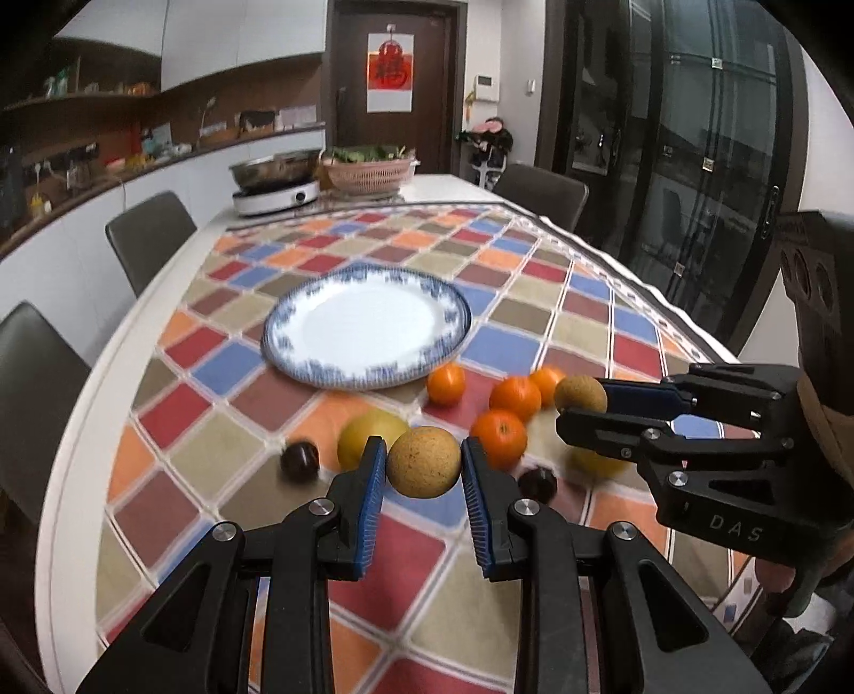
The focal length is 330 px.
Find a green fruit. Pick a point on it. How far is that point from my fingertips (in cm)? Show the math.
Where the fingertips would meet: at (422, 448), depth: about 13.1 cm
Green fruit: at (378, 423), depth: about 19.0 cm
Forward = object depth - fingertip depth = 19.0 - 13.1 = 5.9 cm
Right of the fingertips: about -2.6 cm
Down from the fingertips: about 0.1 cm
Distance = sqrt(forward^2 + right^2 + down^2) = sqrt(5.9^2 + (-2.6)^2 + 0.1^2) = 6.4 cm
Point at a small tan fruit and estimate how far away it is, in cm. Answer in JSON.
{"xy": [422, 468], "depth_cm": 10.5}
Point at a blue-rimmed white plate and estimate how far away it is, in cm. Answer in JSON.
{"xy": [360, 326], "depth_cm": 33.5}
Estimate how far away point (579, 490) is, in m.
0.200
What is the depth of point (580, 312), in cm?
38.1
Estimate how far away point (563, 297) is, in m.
0.407
